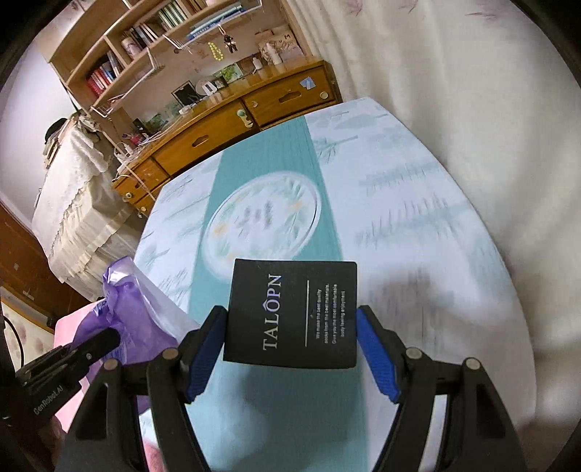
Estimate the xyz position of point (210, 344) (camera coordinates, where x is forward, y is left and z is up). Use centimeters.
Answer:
(8.8, 3.6, -4.2)

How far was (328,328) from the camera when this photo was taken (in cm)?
11.0

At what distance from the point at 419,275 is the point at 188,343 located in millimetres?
213

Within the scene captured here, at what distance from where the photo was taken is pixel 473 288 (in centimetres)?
16.8

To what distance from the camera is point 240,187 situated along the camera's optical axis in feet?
1.321

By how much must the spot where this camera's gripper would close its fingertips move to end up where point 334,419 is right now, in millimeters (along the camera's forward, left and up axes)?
(31, -39, -122)

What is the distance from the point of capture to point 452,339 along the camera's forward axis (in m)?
0.155

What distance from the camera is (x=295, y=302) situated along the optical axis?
117mm

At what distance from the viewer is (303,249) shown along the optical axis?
10.77 inches

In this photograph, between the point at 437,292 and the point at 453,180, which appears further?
the point at 453,180

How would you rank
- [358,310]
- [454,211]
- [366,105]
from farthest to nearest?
[366,105] → [454,211] → [358,310]

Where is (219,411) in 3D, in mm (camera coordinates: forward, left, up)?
(200, 84, -190)

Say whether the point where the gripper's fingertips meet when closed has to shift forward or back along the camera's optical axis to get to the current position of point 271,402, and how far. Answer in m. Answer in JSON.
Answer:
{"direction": "forward", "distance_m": 0.061}

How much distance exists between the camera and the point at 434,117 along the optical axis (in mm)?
266

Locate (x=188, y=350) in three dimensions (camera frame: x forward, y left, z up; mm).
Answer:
(76, 41, -40)

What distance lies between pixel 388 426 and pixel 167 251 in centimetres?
45.2

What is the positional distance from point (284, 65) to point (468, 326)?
1073 millimetres

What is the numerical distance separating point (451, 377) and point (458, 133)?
276mm

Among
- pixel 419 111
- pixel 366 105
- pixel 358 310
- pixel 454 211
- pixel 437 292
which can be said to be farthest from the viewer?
pixel 366 105

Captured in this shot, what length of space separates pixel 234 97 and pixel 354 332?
2.903ft

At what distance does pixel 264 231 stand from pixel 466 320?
10.96 inches

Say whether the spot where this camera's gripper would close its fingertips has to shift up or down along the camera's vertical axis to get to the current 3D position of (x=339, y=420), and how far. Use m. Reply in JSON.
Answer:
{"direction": "down", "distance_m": 0.123}

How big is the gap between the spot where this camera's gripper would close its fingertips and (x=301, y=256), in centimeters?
14.5

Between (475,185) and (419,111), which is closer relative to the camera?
(475,185)

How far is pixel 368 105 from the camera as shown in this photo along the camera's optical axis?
1.340 ft

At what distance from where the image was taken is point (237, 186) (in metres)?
0.410

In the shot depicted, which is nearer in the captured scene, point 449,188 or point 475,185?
point 475,185
